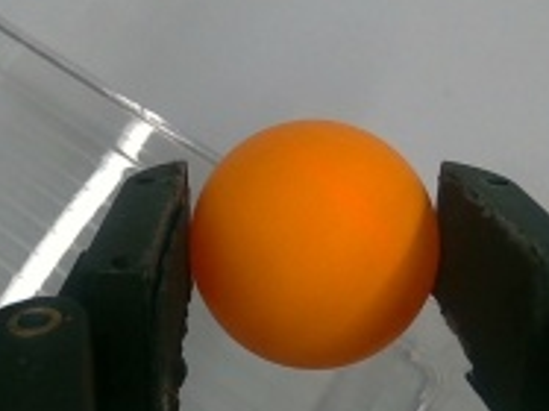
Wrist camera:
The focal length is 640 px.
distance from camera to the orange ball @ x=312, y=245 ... 0.080 m
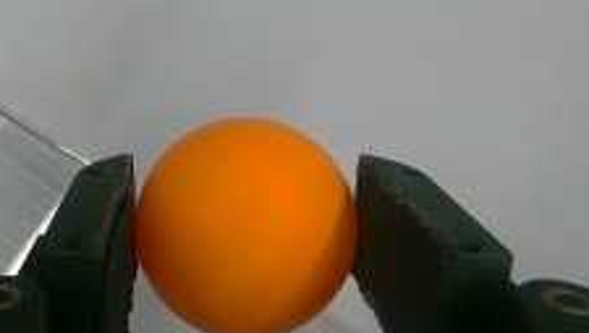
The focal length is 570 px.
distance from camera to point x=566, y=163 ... 0.288 m
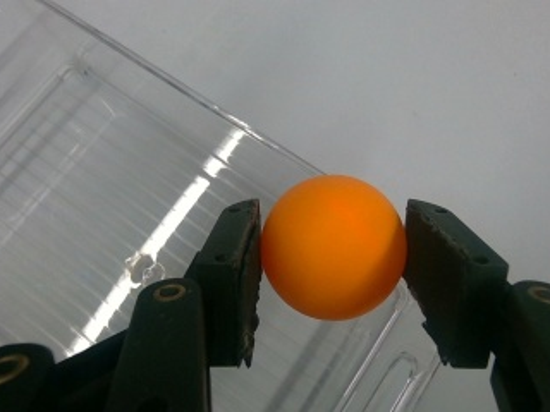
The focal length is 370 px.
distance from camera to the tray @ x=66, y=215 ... 0.219 m
